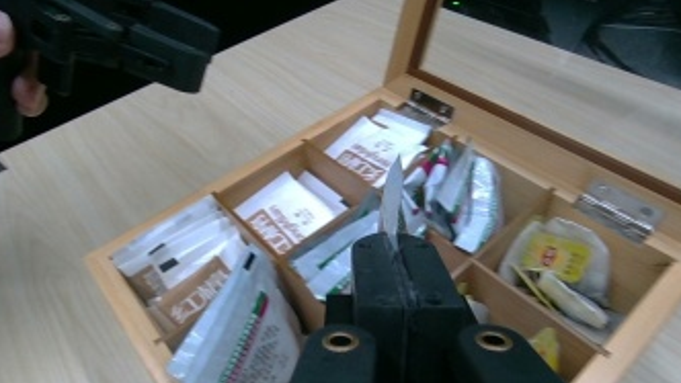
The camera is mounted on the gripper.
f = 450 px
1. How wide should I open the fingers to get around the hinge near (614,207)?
approximately 0.019m
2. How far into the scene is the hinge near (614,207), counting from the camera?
approximately 0.235m
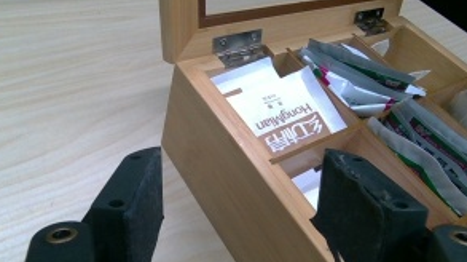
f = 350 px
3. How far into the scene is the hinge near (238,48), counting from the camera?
approximately 0.216m
